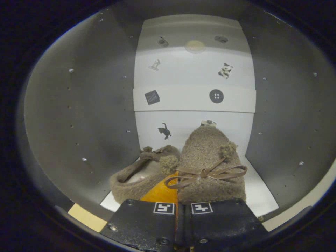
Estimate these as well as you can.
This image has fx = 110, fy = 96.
- camera distance: the white cabinet floor located at (259, 196) less than the white back wall located at (192, 73)?
- Yes
- camera distance: the spot at pixel (100, 188) less than the spot at pixel (251, 143)?
- Yes
- camera distance: the spot at pixel (129, 157) less than the spot at pixel (118, 164)?
- No
- Quick one: depth of the spot at pixel (138, 131)?
- Around 34.9 cm.
- At what distance from the camera does the spot at pixel (250, 157) appear?
- Depth: 26.6 cm.
- How far into the scene is the spot at pixel (183, 106), counting from the camera?
- Somewhere near 29.9 cm.
- Kindly provide the distance between the white back wall located at (192, 73) and the white cabinet floor located at (259, 196).
- I get 37.5 cm.
- distance from the spot at pixel (118, 164) to the spot at pixel (250, 157)?
- That's roughly 36.3 cm.
